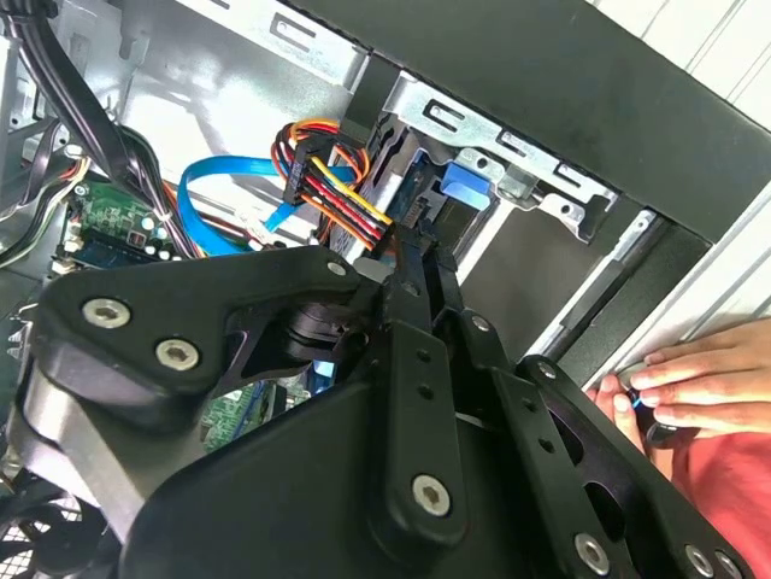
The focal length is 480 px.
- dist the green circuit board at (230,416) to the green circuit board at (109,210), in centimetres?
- 19.3 centimetres
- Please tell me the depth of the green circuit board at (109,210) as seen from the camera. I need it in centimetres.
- 30.3 centimetres
